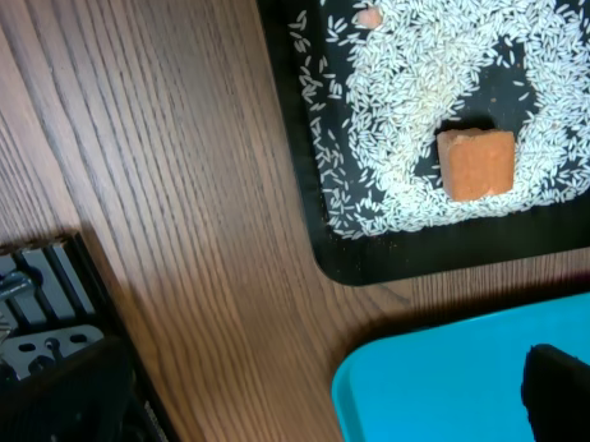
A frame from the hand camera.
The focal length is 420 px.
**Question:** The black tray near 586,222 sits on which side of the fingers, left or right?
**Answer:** Right.

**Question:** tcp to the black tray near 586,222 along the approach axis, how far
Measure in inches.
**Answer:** Approx. 6.4 inches.

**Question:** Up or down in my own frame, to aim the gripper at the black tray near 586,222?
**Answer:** Down.

